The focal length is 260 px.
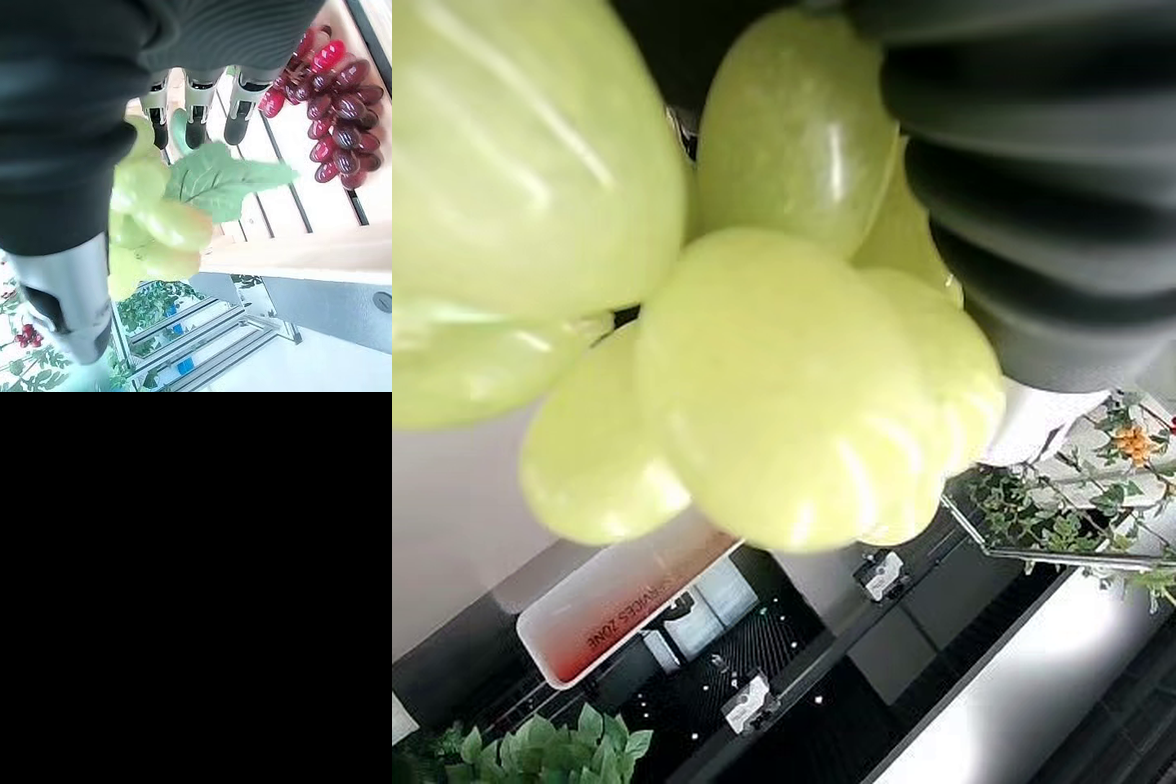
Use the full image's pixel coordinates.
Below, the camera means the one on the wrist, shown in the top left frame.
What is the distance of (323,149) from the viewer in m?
0.27

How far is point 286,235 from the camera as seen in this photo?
38.2 centimetres

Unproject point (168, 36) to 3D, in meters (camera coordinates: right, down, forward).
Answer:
(-0.007, -0.042, 0.070)

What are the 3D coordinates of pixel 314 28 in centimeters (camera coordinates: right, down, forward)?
(10.8, -15.4, 26.3)

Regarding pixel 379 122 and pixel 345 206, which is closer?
pixel 379 122

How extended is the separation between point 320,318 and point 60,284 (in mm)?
410

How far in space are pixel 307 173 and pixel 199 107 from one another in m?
0.22

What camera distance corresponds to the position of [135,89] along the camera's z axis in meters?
0.06

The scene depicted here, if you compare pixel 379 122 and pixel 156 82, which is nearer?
pixel 156 82

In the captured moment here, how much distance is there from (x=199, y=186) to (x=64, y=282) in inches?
3.66

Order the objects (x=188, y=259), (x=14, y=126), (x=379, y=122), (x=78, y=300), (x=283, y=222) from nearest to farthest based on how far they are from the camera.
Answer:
(x=14, y=126) → (x=78, y=300) → (x=188, y=259) → (x=379, y=122) → (x=283, y=222)

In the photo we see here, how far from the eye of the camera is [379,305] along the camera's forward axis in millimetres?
310

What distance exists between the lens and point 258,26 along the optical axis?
7.9cm

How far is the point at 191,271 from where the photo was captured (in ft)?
0.43

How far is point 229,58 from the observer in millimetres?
93

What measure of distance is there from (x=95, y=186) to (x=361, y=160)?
0.27 meters

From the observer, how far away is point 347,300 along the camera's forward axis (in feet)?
1.12

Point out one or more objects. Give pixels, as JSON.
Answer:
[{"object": "grapes", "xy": [149, 217]}]
